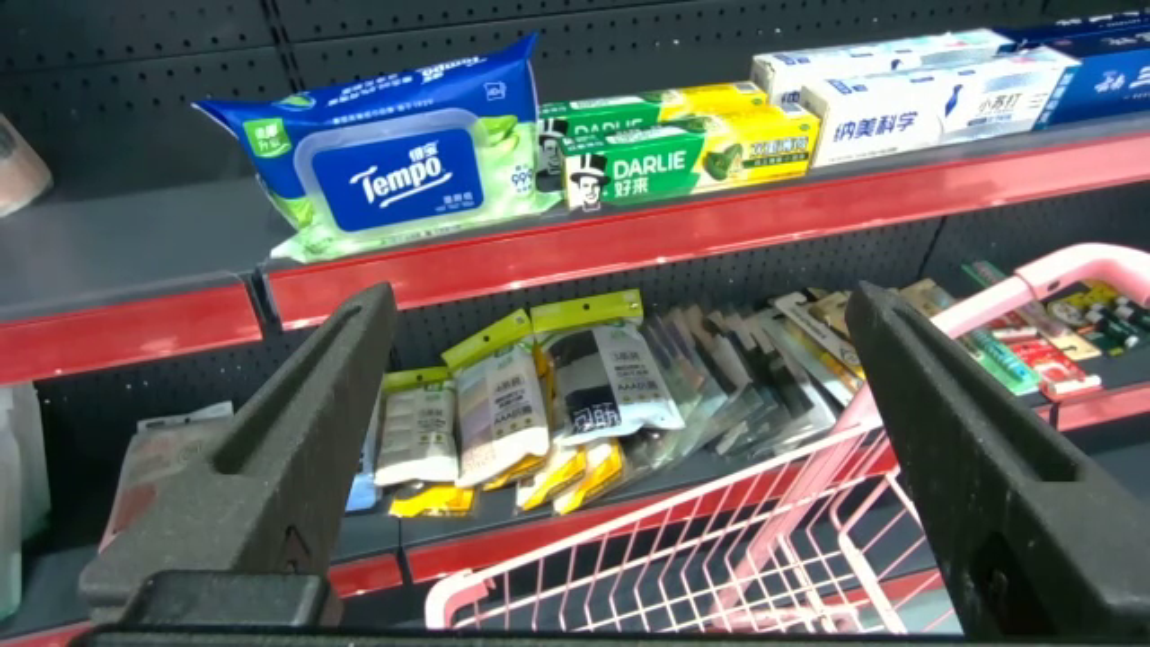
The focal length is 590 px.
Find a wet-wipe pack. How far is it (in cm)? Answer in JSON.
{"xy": [392, 155], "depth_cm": 36.8}
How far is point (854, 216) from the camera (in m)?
0.49
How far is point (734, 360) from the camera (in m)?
0.82
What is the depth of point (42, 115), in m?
0.55
